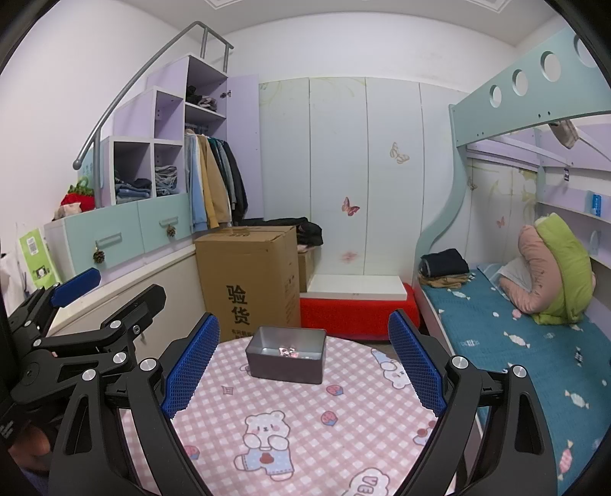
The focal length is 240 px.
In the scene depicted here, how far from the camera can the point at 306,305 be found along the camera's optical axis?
145.5 cm

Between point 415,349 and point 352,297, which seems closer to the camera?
point 415,349

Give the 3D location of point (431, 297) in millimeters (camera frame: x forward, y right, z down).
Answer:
(1236, 769, 254)

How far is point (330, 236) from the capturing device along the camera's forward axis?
168.8 cm

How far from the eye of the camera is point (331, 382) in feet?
1.32

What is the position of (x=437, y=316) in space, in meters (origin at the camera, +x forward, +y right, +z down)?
(1.074, 0.718, 0.332)

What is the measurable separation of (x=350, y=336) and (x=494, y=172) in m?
1.61

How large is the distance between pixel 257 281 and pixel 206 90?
1.55 metres

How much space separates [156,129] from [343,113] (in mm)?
1237

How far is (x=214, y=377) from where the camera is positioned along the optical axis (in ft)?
1.35

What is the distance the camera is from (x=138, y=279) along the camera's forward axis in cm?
76.9

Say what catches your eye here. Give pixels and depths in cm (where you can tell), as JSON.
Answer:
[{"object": "bunk bed", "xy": [515, 331]}, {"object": "grey metal tin", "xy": [286, 359], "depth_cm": 38.9}, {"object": "pink checked cloth", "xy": [306, 415], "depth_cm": 32.7}, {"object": "tall cardboard box", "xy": [250, 282], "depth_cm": 107.3}]

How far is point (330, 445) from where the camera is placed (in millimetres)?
265

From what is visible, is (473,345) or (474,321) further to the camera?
(474,321)

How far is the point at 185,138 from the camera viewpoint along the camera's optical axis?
1113mm

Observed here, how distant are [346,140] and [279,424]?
1598 millimetres

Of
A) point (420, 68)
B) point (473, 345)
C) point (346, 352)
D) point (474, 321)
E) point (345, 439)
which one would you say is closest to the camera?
point (345, 439)

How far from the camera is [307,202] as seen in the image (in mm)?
1647
